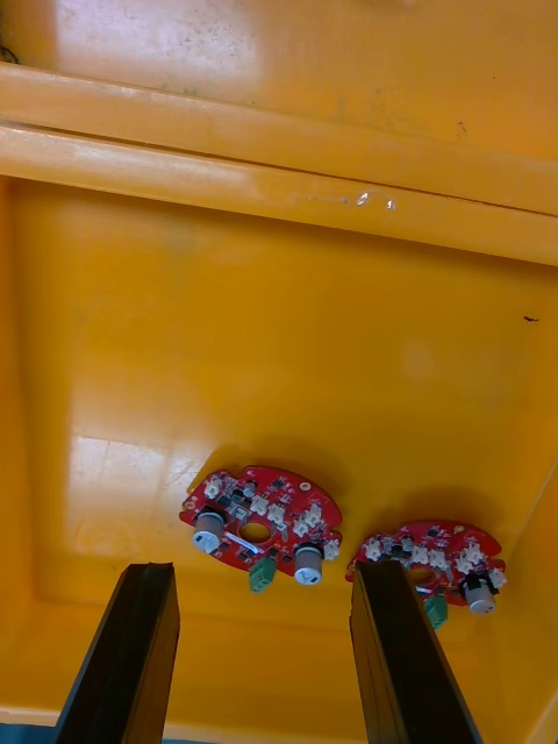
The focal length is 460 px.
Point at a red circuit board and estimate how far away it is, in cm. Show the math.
Position in the image: (444, 553)
Edge pixels: (362, 542), (503, 574)
Apparent span = sqrt((503 - 362)^2 + (574 - 542)^2) = 145 px
Real span ≈ 9.1 cm
Depth = focal length * real span / apparent span = 460 * 9.1 / 145 = 28.9 cm
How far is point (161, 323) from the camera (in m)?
0.23
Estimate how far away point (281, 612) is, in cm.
30.9
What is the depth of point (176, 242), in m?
0.21
